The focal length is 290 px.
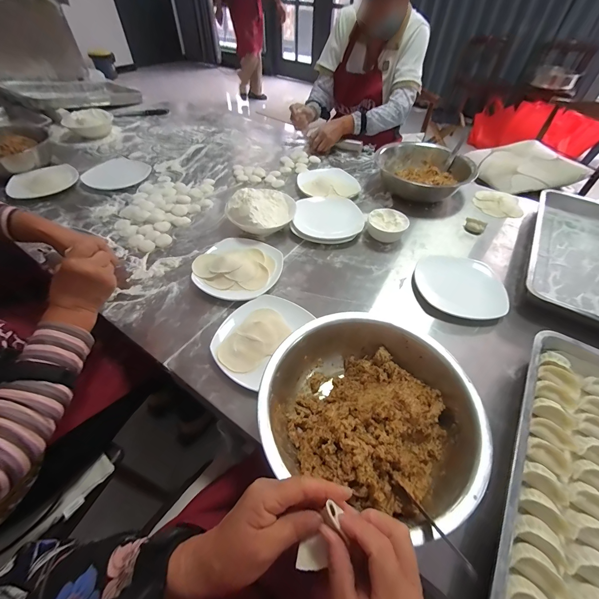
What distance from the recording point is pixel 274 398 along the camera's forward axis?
15.51 inches

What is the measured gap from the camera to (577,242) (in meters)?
0.742

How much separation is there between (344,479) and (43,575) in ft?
0.978

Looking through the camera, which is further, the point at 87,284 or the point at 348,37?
the point at 348,37

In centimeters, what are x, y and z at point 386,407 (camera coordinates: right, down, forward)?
(11.9, 14.8, 39.3)

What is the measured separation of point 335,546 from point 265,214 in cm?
61.4

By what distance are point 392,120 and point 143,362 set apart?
109.4cm

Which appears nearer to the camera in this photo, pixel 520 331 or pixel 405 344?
pixel 405 344

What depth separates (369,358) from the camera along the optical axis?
0.483 meters

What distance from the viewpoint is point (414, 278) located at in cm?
62.2

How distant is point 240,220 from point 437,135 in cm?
246.0

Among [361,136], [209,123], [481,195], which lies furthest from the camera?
[209,123]

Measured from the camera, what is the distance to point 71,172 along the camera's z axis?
2.875ft

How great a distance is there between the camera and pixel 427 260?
25.01 inches

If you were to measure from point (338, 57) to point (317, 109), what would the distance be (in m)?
0.216

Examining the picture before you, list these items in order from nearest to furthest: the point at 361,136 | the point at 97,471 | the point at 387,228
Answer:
1. the point at 97,471
2. the point at 387,228
3. the point at 361,136

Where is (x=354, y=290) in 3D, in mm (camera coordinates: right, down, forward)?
(119, -18, 618)

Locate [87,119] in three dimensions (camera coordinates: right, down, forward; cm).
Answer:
(-79.2, -67.2, 107.5)

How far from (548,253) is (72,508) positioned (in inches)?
44.17

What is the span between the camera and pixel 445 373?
1.377ft

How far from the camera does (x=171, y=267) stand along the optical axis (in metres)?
0.650

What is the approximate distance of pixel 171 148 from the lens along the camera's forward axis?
1.057m

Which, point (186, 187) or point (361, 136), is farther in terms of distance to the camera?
point (361, 136)
